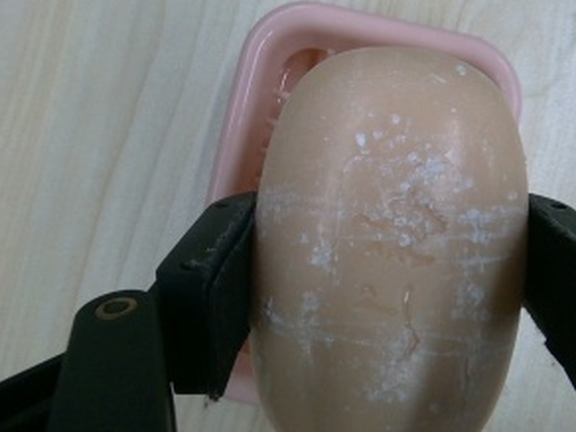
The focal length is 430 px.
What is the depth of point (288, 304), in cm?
7.8
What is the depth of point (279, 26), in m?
0.133
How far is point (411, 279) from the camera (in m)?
0.075
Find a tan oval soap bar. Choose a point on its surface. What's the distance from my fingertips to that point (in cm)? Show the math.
Where the fingertips would meet: at (383, 223), depth ≈ 11.4 cm
Tan oval soap bar: at (391, 200), depth ≈ 7.5 cm
Ahead = object depth - fingertip depth = 7.5 - 11.4 = -3.9 cm
Right of the fingertips ≈ -0.2 cm
Down from the fingertips ≈ -0.7 cm
Distance = √(ahead² + right² + down²) = √((-3.9)² + (-0.2)² + (-0.7)²) = 4.0 cm
